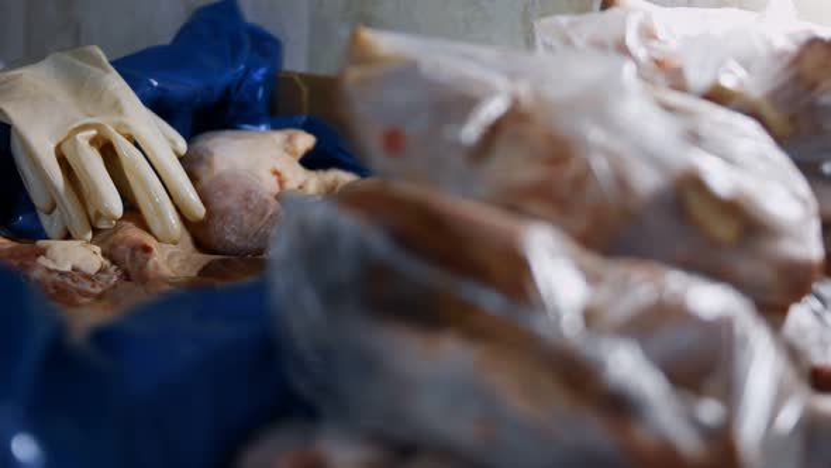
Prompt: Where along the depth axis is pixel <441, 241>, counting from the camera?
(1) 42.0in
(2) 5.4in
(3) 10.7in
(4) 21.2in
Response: (4) 21.2in

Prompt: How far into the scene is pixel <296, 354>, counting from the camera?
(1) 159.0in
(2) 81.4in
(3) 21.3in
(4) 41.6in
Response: (3) 21.3in

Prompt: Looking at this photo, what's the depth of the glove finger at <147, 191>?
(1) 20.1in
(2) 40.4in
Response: (2) 40.4in

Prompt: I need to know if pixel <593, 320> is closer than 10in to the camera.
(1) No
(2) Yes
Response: (1) No

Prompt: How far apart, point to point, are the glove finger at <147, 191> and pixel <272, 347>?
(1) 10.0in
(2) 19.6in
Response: (2) 19.6in

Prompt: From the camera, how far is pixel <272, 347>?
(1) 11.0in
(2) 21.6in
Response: (2) 21.6in

